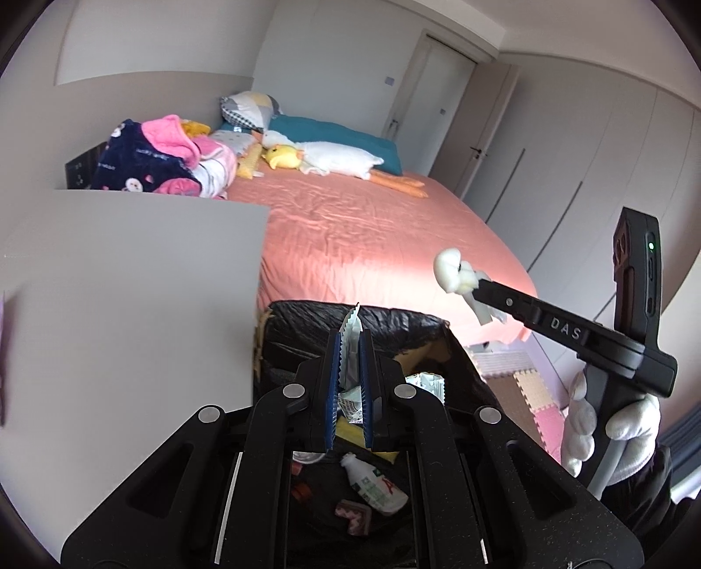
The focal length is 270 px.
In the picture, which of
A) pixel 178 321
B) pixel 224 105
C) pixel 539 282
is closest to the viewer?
pixel 178 321

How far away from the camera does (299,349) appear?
1.433 ft

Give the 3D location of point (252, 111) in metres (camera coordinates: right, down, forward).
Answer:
(-0.655, -1.098, 1.450)

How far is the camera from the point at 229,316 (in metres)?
0.24

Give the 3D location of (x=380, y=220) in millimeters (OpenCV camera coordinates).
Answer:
(126, -260, 1200)

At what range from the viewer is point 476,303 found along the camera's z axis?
0.21 meters

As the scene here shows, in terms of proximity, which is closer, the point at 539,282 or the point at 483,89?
the point at 539,282

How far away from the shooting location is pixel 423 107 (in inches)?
134.72

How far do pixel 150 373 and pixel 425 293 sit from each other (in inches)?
38.02

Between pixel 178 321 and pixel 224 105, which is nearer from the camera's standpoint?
pixel 178 321

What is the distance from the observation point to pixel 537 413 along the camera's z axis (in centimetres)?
115.1

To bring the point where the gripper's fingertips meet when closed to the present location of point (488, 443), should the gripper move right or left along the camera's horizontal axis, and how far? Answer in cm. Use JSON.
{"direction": "right", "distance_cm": 3.5}

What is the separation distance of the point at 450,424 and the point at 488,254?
1.42 metres

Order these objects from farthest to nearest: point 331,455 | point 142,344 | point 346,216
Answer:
point 346,216
point 331,455
point 142,344

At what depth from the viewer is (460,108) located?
2.58m

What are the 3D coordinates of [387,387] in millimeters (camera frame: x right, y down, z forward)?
(11, 36, 83)

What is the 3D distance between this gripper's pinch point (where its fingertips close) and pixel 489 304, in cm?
12.2

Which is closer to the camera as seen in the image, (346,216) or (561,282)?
(346,216)

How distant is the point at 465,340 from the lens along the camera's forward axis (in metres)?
1.27

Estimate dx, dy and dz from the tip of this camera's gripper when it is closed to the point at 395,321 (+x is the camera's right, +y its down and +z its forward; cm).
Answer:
(7.5, 3.8, 32.2)

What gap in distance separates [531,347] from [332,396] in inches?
83.23

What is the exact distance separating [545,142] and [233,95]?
2.45 m

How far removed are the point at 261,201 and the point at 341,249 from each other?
0.40 metres

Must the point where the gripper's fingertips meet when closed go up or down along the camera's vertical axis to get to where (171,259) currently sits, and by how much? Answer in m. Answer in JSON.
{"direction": "up", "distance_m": 0.057}

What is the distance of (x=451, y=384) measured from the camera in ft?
1.35

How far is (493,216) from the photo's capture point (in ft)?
7.37

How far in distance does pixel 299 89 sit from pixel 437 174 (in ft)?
6.17
